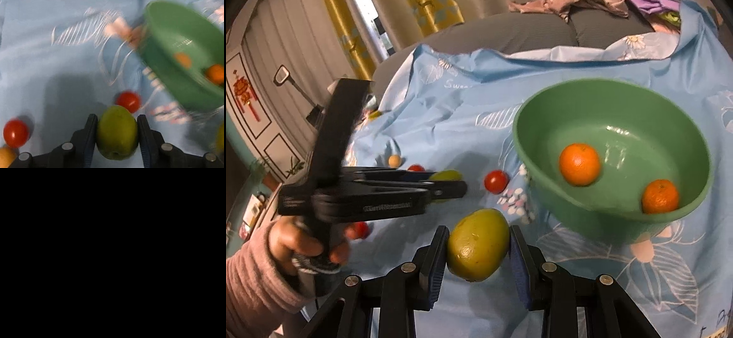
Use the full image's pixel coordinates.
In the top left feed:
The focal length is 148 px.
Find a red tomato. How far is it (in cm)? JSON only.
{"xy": [128, 101], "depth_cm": 16.4}
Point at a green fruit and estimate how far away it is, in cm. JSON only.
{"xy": [117, 132], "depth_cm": 9.7}
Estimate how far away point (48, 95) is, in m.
0.165
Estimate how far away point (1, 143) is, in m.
0.118
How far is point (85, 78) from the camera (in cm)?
18.9
